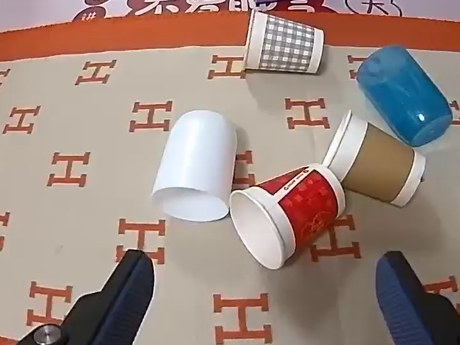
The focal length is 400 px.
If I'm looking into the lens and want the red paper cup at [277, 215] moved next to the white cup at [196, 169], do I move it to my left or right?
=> right
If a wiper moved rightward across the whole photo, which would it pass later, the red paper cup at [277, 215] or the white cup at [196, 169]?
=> the red paper cup
